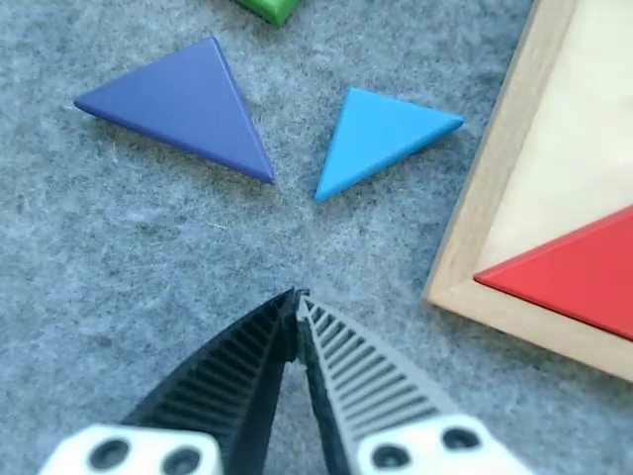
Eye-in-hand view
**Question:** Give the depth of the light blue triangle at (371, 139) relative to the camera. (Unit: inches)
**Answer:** roughly 4.9 in

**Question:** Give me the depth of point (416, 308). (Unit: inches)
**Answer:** roughly 5.1 in

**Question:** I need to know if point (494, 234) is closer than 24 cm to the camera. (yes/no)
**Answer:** yes

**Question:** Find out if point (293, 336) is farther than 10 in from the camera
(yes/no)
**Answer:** no

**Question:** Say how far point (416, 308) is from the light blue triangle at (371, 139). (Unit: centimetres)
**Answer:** roughly 5.0 cm

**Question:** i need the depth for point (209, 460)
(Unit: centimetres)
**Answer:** roughly 7.0 cm

